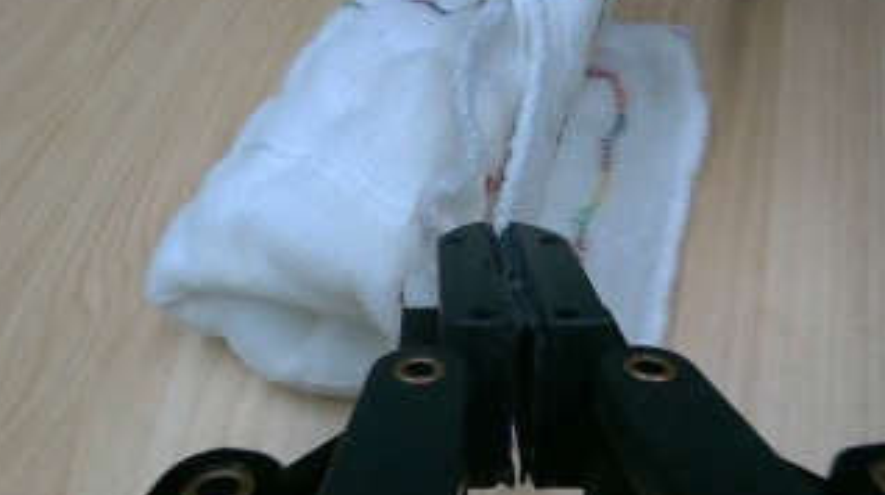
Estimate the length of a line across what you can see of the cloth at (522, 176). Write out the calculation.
Actual span: about 14.3 cm
Endpoints: (210, 176), (691, 176)
Span in the image = 691 - 210 = 481 px
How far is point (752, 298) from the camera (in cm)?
16.9
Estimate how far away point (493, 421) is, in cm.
8.4
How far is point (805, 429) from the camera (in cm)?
15.1
